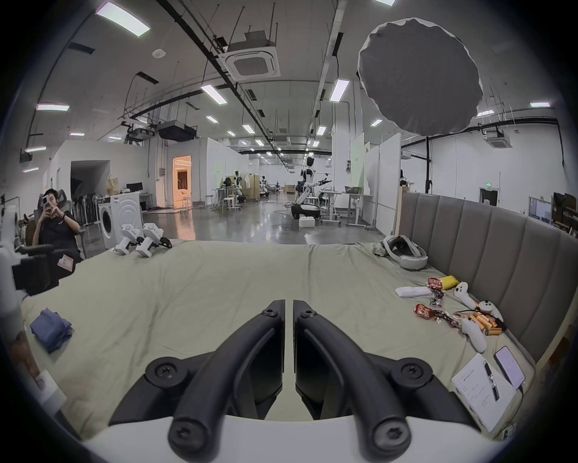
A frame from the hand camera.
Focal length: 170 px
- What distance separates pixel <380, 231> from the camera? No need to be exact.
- 3.1 m
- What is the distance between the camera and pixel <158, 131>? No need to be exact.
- 4.7 m
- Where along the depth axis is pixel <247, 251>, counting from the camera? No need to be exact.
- 0.9 m
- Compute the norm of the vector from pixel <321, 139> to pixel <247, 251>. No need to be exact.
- 7.4 m
